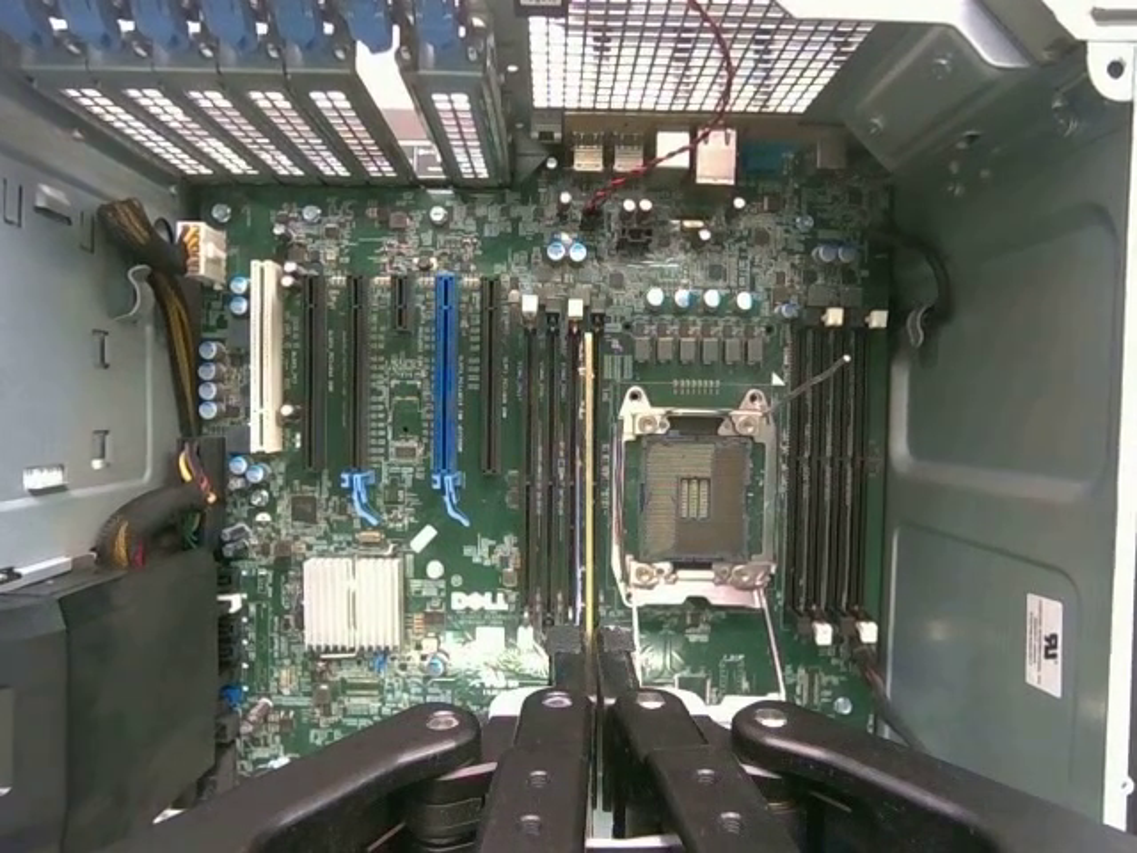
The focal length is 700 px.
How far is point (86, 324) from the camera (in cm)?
25.7
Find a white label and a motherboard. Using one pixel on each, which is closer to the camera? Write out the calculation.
White label: at (1043, 612), depth: about 22.6 cm
Motherboard: at (519, 413), depth: about 32.7 cm
Compare the depths: 22.6 < 32.7
Closer to the camera: white label
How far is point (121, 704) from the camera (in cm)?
23.9
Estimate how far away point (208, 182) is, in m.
0.317
